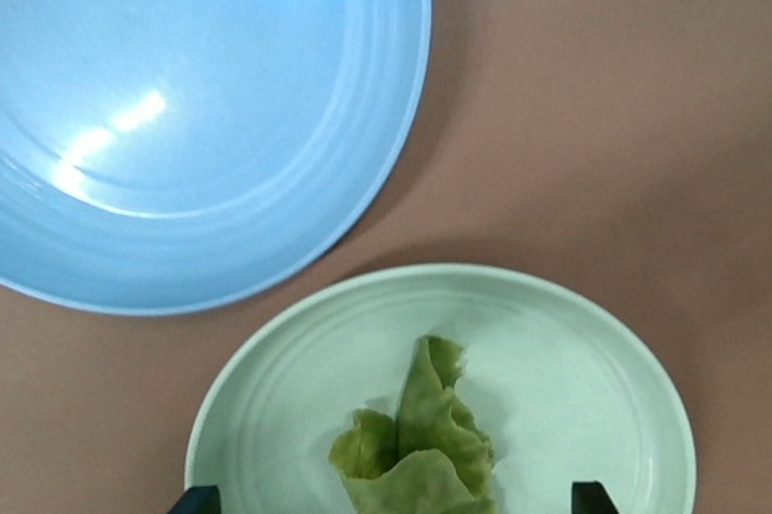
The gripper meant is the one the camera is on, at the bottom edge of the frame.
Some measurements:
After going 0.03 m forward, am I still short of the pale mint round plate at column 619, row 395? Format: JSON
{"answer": true}
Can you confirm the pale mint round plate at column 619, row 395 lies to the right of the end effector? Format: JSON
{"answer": true}
